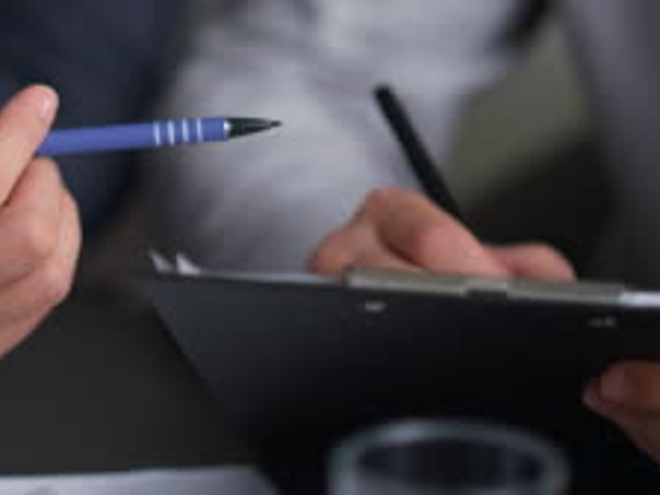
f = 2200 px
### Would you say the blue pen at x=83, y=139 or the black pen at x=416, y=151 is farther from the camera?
black pen

